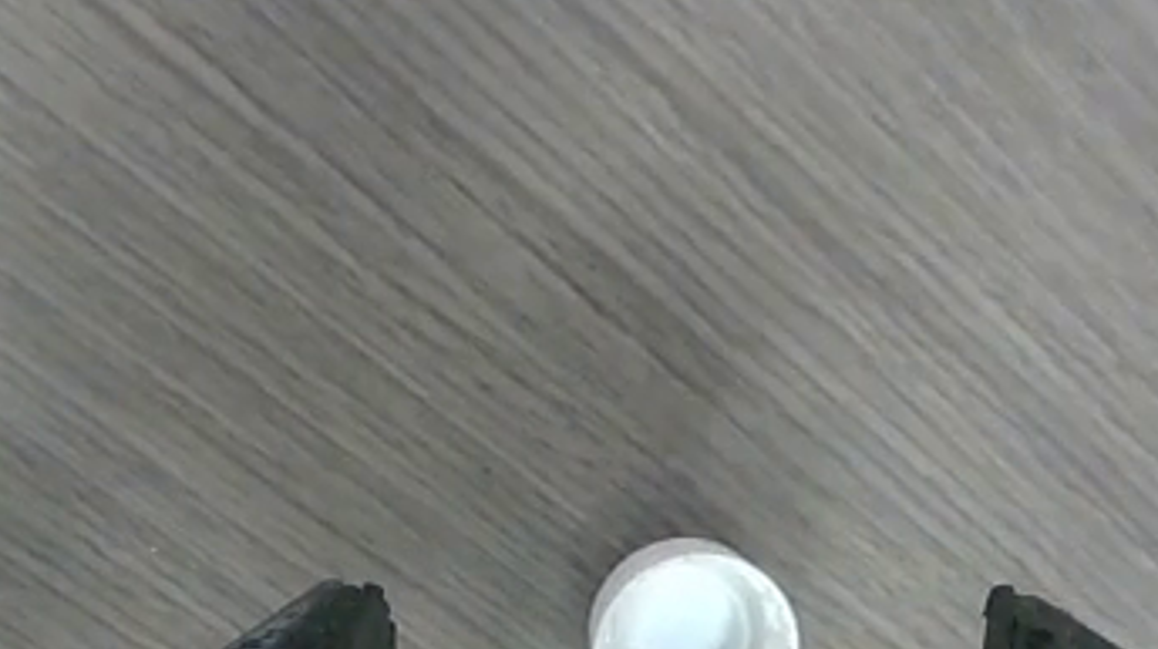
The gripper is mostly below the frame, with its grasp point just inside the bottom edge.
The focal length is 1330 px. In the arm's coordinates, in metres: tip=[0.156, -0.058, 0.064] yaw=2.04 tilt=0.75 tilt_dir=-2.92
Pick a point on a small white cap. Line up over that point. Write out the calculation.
Small white cap: at (691, 627)
Spot straight below the gripper: (606, 536)
Offset right in the picture: about 0.011 m
Offset up in the picture: about -0.012 m
Picture right, in the arm's axes = (cos(yaw), sin(yaw)) = (cos(2.04), sin(2.04)) = (-0.452, 0.892)
Picture up, in the arm's axes = (-sin(yaw), cos(yaw)) = (-0.892, -0.452)
Move = offset right * picture right + offset up * picture up = 0.011 * (-0.452, 0.892) + (-0.012) * (-0.892, -0.452) = (0.006, 0.015) m
Target = tip + move = (0.156, -0.058) + (0.006, 0.015) = (0.162, -0.043) m
Length of the move = sqrt(0.006^2 + 0.015^2) = 0.016 m
Lined up before moving (within 0.02 m)? 0.016 < 0.02, so yes
